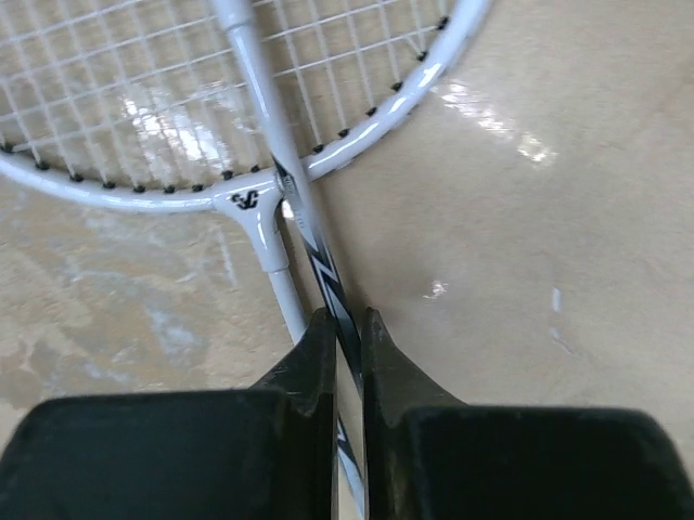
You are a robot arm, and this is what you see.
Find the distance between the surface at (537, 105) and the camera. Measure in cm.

12.2 centimeters.

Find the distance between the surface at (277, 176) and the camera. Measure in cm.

12.5 centimeters.

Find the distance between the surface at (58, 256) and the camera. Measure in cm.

14.3 centimeters.

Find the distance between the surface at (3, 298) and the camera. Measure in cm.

15.1 centimeters.

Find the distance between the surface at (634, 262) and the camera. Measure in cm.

14.2 centimeters.

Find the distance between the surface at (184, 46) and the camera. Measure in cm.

11.6 centimeters.

